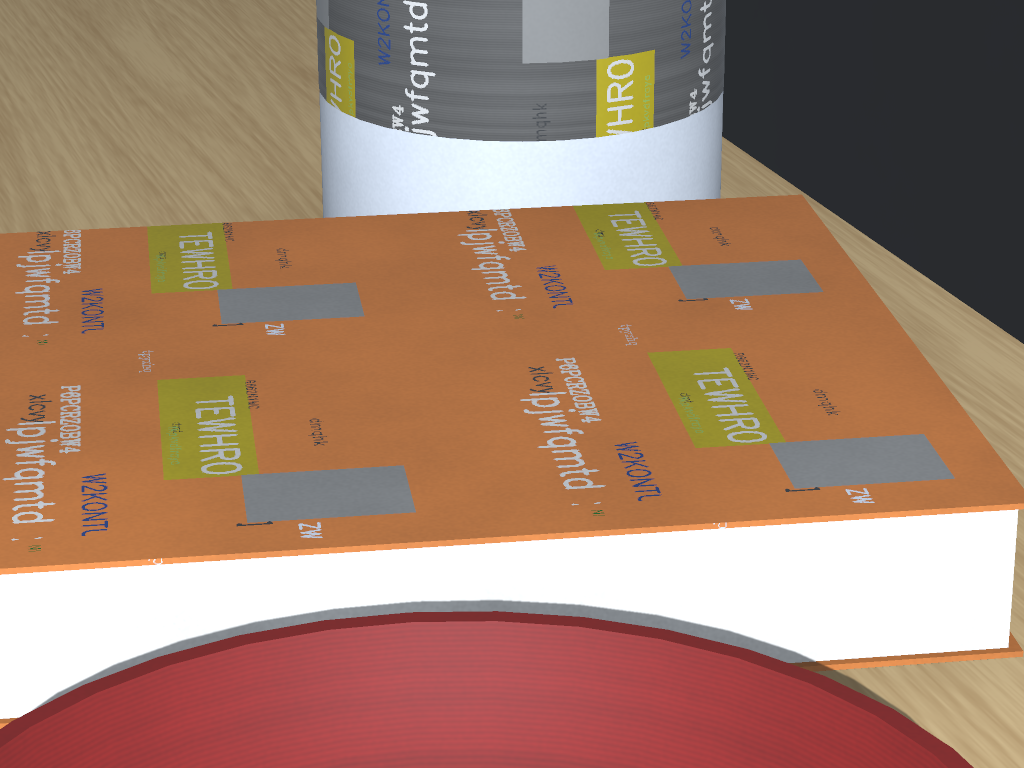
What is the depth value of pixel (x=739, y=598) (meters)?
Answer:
0.437 m
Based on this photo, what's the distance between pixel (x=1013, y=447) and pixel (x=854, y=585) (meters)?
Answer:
0.096 m
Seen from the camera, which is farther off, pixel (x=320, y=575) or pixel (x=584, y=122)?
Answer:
pixel (x=584, y=122)
